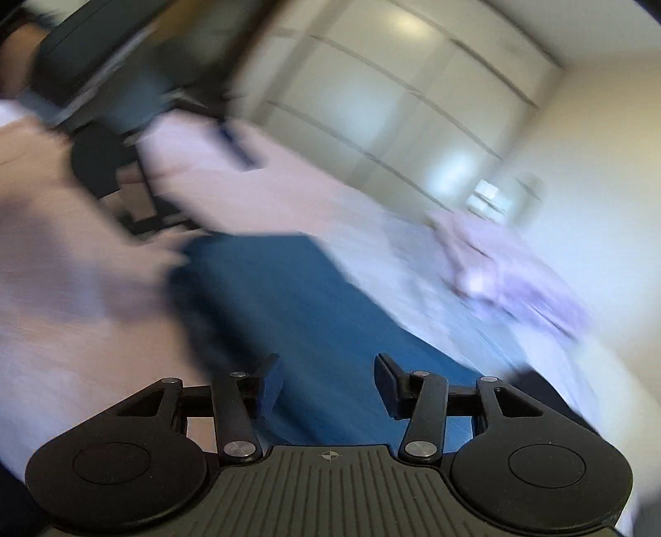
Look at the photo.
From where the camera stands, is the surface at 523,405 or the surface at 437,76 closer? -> the surface at 523,405
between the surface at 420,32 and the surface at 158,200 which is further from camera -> the surface at 420,32
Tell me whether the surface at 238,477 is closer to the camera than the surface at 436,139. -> yes
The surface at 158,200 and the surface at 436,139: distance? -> approximately 2.17 m
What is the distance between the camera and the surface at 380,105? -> approximately 1.84 m
